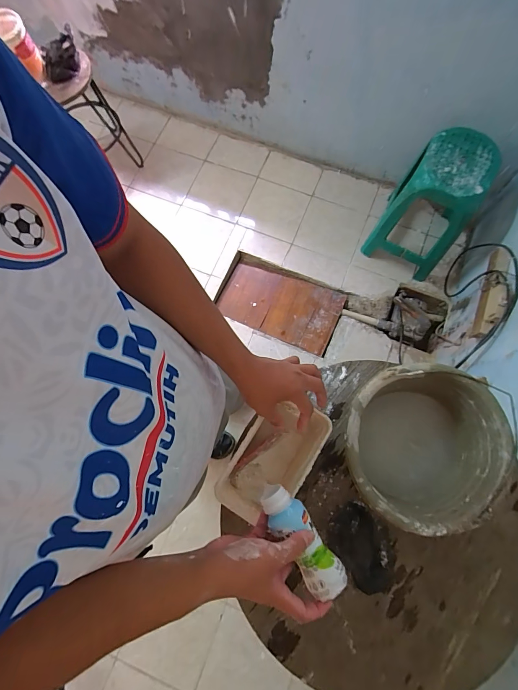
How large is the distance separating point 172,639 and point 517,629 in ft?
3.935

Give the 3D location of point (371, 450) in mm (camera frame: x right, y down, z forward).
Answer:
(208, 196, 608)

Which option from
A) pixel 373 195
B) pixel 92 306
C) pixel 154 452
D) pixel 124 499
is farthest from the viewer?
pixel 373 195

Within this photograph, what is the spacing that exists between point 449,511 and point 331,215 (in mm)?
1465

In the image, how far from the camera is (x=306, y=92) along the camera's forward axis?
4.643 feet

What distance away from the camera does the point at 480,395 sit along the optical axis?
0.534 m

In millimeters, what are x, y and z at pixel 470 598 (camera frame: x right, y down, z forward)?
(390, 467, 603)

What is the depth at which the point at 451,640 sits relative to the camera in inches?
22.90

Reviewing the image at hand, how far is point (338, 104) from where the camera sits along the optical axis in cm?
143.2

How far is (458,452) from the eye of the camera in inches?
21.60

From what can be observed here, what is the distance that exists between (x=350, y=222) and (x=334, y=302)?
421 millimetres

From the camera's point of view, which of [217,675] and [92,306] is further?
[217,675]

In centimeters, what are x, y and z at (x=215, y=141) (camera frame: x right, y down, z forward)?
(-23.8, -110.6, 177.6)

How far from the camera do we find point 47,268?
18.5 cm

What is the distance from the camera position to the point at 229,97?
1.640m

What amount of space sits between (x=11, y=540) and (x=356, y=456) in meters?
0.429

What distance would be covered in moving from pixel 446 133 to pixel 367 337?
811mm

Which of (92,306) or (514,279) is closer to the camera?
(92,306)

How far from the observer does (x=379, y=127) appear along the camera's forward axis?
148.3 cm

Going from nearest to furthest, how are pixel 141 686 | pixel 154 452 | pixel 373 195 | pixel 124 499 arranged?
1. pixel 124 499
2. pixel 154 452
3. pixel 141 686
4. pixel 373 195

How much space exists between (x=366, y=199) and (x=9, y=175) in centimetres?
175.6

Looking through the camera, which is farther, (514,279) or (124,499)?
(514,279)

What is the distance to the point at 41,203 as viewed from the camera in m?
0.180
